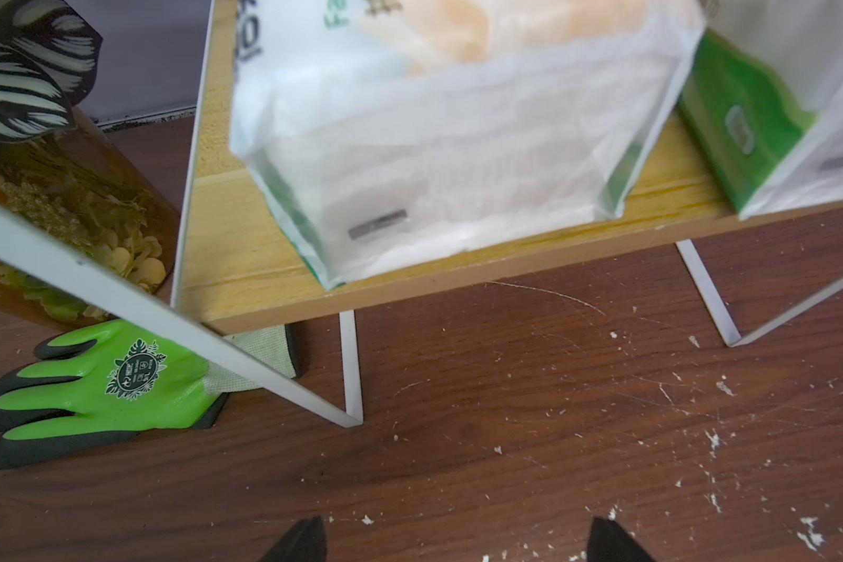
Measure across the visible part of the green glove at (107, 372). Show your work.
Real size: about 9.0 cm
Opposite edges: (98, 324), (122, 440)
Size in pixels = sqrt((122 - 98)^2 + (440 - 324)^2) = 118 px
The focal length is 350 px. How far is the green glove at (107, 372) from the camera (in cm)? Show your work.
Distance from the camera = focal length * real size / size in pixels = 350 * 9.0 / 118 = 26.7 cm
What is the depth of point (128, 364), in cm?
26.3
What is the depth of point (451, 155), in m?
0.076
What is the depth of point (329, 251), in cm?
9.0
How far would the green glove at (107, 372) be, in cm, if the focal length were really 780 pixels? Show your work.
Distance from the camera = focal length * real size / size in pixels = 780 * 9.0 / 118 = 59.5 cm
